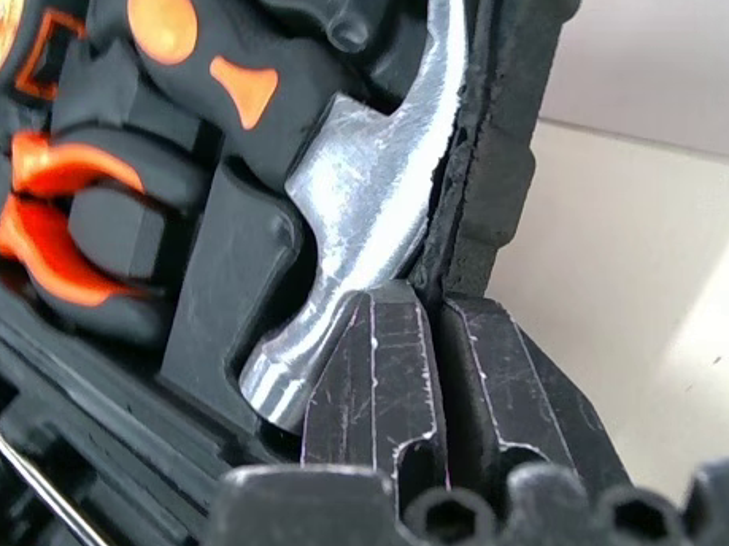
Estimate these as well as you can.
Report the depth value at the surface at <186, 321>. Use cm. No need to be exact. Just the number.

15

Tell me the distance from the viewpoint to the surface at <456, 322>. Use cm. No need to be exact. Just the number.

9

Is the surface at <126, 486> farther from the camera than the hammer at <372, 211>, or is it the other way around?

surface at <126, 486>

Need to know if the surface at <183, 394> is further from the camera than the surface at <70, 269>.

no

The surface at <348, 443> — depth? Use cm. No need to be exact. Just the number.

6

Report the depth value at the surface at <580, 349>. Use cm. No need to be exact. Just the number.

13

Any idea how far the hammer at <372, 211> is from the surface at <580, 349>? Use cm. No need to be exact. Just the number.

6

